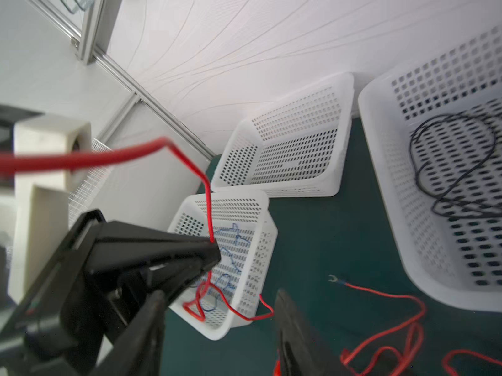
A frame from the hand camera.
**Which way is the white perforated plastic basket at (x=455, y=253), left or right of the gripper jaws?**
right

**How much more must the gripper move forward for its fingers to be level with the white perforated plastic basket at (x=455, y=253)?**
131 millimeters

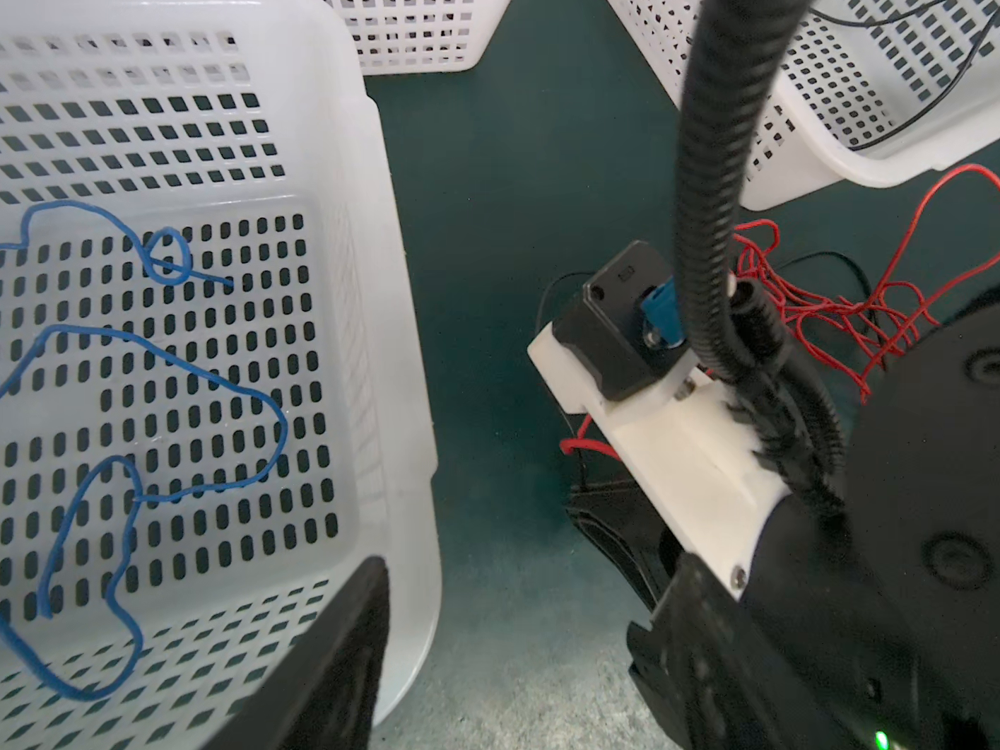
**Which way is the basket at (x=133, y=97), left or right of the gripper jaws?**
left

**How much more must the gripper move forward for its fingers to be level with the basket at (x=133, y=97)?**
176 millimeters

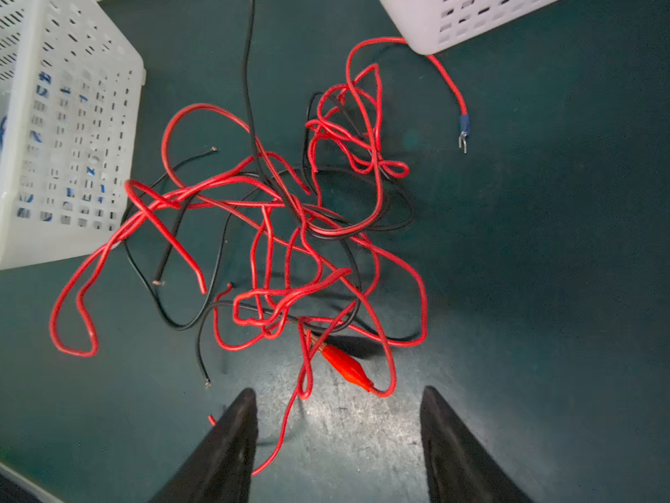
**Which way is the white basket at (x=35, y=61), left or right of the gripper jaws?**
left

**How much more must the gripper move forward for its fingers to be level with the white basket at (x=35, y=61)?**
159 millimeters

